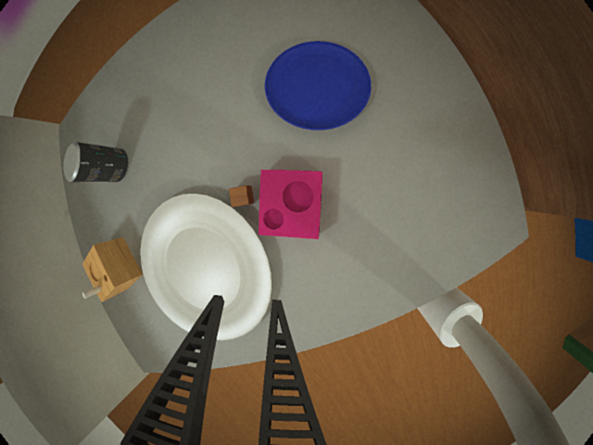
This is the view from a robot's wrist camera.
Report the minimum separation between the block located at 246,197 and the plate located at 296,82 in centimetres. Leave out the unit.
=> 10
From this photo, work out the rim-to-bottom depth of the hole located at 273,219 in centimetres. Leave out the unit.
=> 1
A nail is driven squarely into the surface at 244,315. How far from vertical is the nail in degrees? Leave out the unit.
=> 16
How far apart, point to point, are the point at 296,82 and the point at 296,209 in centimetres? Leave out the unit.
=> 18
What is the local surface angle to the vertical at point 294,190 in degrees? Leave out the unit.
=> 89
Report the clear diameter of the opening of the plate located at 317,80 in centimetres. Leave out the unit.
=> 15
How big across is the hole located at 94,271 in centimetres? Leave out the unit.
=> 4
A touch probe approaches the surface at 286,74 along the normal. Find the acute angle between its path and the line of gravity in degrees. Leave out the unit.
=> 1
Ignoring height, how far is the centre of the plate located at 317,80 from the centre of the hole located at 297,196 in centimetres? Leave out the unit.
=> 17
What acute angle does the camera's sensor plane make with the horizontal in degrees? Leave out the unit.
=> 10
